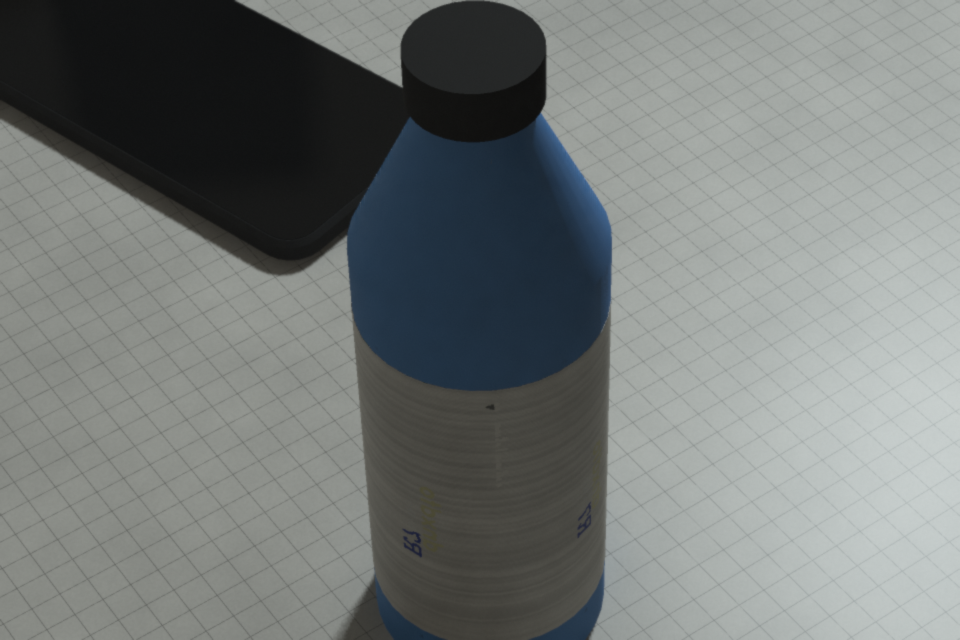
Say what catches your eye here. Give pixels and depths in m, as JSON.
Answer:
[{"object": "bottle", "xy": [482, 346], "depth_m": 0.522}]

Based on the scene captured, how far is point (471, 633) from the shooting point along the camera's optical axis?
596 mm

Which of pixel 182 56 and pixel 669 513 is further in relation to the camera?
pixel 182 56

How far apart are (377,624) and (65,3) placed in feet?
0.88

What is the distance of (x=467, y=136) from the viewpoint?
19.62 inches

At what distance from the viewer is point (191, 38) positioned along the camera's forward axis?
77.4 cm

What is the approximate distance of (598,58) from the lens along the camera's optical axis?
2.546 feet

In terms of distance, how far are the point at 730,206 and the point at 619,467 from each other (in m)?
0.11

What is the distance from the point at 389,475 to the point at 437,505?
0.01 m

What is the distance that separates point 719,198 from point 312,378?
5.43 inches

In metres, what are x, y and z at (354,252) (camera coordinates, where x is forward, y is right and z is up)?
(0.534, -0.027, 0.015)

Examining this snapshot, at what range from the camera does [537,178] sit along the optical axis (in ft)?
1.68

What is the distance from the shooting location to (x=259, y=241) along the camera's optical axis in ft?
2.34

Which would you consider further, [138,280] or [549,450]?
[138,280]

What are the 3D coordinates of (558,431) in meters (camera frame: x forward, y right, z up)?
(0.550, 0.018, -0.025)

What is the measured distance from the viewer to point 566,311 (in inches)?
20.64

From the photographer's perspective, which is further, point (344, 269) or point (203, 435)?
point (344, 269)

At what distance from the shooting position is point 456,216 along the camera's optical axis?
1.674ft
